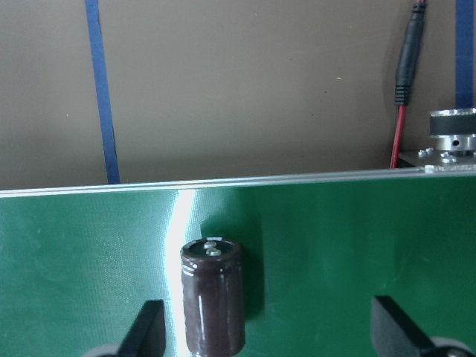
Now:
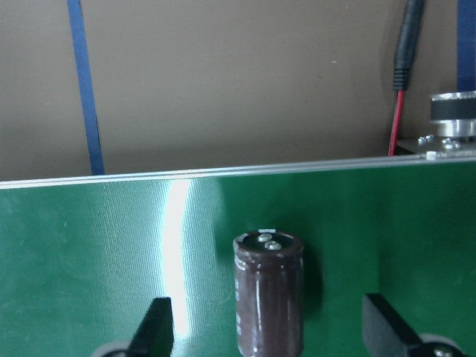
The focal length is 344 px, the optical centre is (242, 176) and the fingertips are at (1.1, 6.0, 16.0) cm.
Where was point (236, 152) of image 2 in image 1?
[244, 163]
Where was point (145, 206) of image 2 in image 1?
[144, 214]
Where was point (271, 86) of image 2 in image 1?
[279, 101]
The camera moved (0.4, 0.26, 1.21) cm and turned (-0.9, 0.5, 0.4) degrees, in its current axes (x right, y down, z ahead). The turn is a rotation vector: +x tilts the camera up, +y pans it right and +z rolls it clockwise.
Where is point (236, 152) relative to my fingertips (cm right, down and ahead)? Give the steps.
Same point in image 1: (244, 163)
Lens distortion: small
Without the rotation = (244, 163) rotated by (0.9, -0.5, -0.4) degrees = (241, 158)
Shift in y = 158 - 152 = 6 px, too small to triangulate
Depth ~ 23.1 cm
Right of the camera = (x - centre x) * depth / focal length = (236 - 242) * 23.1 / 344 = -0.4 cm
Down from the camera = (y - centre y) * depth / focal length = (152 - 176) * 23.1 / 344 = -1.6 cm
Offset = (right, down, depth) - fingertips = (-0.4, -1.6, 23.1) - (1.1, 6.0, 16.0) = (-1.5, -7.6, 7.1) cm
Between the fingers? no
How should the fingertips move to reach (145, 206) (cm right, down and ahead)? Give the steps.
Same point in image 1: (144, 214)
Lens distortion: small
Without the rotation = (144, 214) rotated by (0.9, -0.5, -0.4) degrees = (141, 209)
Shift in x = 141 - 145 = -4 px, too small to triangulate
Depth ~ 18.1 cm
Right of the camera = (x - centre x) * depth / focal length = (145 - 242) * 18.1 / 344 = -5.1 cm
Down from the camera = (y - centre y) * depth / focal length = (206 - 176) * 18.1 / 344 = 1.6 cm
Offset = (right, down, depth) - fingertips = (-5.1, 1.6, 18.1) - (1.1, 6.0, 16.0) = (-6.2, -4.4, 2.1) cm
Between the fingers? no
